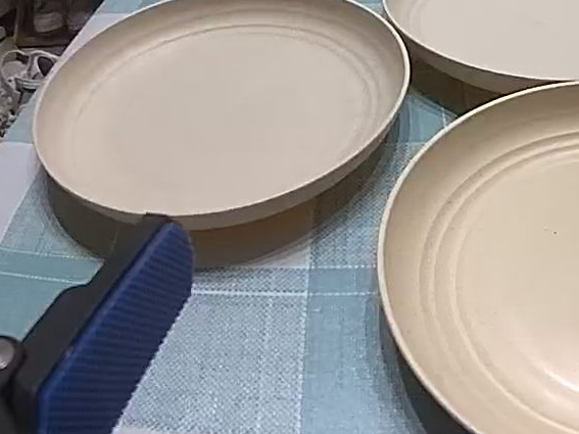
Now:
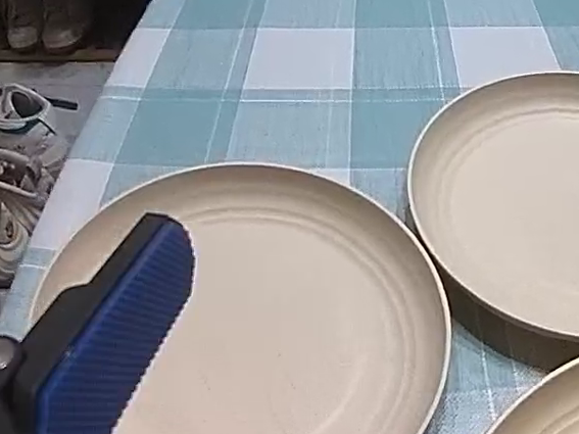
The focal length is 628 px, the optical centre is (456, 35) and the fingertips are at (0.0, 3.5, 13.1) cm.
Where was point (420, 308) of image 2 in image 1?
[387, 76]
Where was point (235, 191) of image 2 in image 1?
[222, 14]
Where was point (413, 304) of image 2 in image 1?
[381, 75]
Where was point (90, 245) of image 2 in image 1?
[91, 66]
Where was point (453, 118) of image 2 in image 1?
out of view
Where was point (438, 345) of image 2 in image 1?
[396, 94]
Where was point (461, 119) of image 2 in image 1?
out of view
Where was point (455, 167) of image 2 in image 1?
out of view
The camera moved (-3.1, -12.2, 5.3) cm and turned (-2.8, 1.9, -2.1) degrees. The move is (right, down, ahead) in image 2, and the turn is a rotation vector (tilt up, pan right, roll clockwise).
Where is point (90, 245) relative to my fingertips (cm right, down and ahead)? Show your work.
In image 1: (91, 66)
Lens distortion: too large to triangulate
Depth by eye ~ 26.6 cm
Right of the camera ~ -18.6 cm
Down from the camera ~ 10.7 cm
Offset = (right, down, depth) - fingertips = (-18.6, 10.7, 26.6) - (0.0, 3.5, 13.1) = (-18.6, 7.2, 13.5) cm
Would closing now pinch that exact spot? no
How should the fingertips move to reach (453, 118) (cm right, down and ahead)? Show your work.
In image 1: out of view, so can't triangulate
Depth by eye ~ 37.1 cm
Right of the camera = (x - centre x) * depth / focal length = (453 - 456) * 37.1 / 628 = -0.2 cm
Down from the camera = (y - centre y) * depth / focal length = (118 - 35) * 37.1 / 628 = 4.9 cm
Offset = (right, down, depth) - fingertips = (-0.2, 4.9, 37.1) - (0.0, 3.5, 13.1) = (-0.2, 1.4, 24.0) cm
Would closing now pinch that exact spot? no
